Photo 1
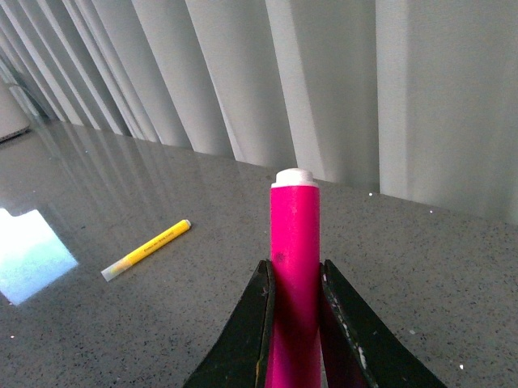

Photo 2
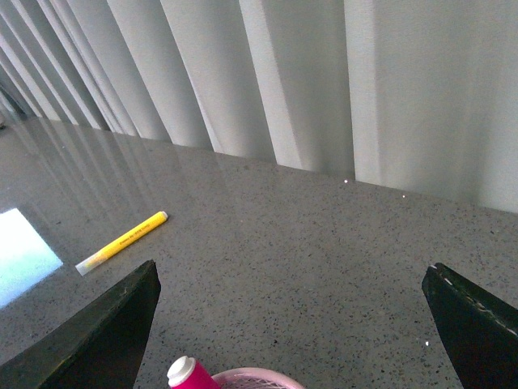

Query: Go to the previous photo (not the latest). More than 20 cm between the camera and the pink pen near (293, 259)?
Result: No.
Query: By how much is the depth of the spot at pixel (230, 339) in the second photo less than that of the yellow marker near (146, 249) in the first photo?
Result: 15.3 cm.
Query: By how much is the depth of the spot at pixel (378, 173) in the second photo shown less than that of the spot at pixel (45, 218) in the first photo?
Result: 22.0 cm.
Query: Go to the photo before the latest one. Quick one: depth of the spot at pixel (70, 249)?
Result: 52.3 cm.
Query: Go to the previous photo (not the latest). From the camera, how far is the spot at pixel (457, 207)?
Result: 42.7 cm.
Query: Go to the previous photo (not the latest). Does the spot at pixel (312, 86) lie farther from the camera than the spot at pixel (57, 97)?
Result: No.
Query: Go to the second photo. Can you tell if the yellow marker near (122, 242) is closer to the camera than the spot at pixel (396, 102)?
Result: No.
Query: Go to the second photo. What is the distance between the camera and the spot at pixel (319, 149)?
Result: 51.2 cm.
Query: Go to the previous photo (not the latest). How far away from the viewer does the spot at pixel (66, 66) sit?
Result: 103.0 cm.
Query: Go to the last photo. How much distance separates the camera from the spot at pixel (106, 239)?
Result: 48.4 cm.
